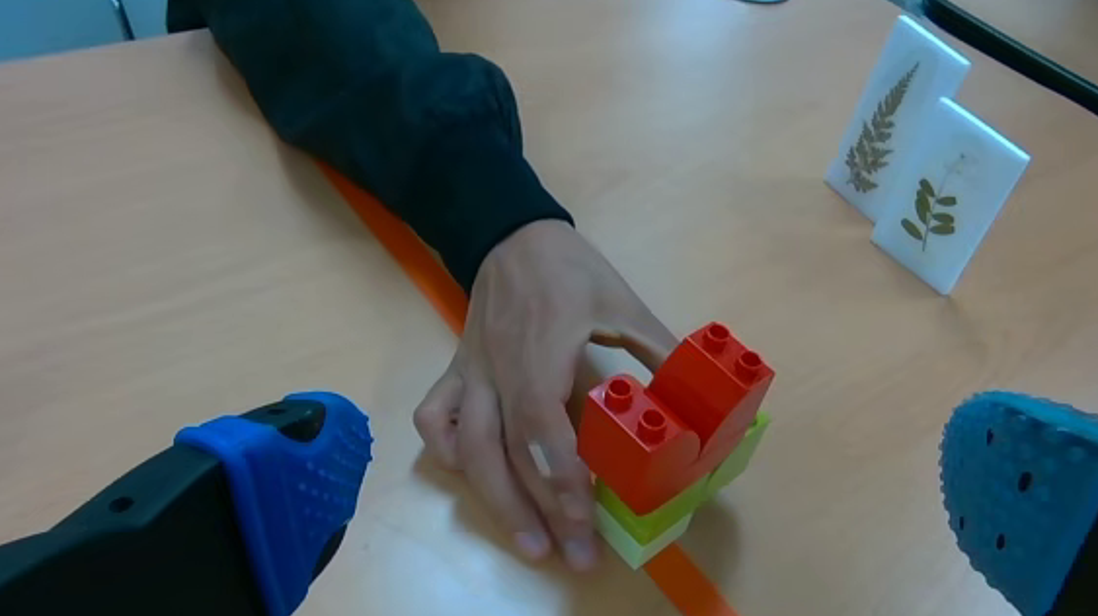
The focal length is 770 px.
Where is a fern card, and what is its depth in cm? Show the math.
Position in the image: (915, 73)
Endpoints: (853, 203), (935, 39)
Size in the image = √((935 - 853)² + (203 - 39)²) = 183 px
Real size ≈ 10.5 cm
Depth = focal length · real size / size in the image = 770 · 10.5 / 183 = 44.2 cm
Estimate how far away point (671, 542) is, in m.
0.32
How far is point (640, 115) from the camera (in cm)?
52.2
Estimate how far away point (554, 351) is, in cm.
30.1
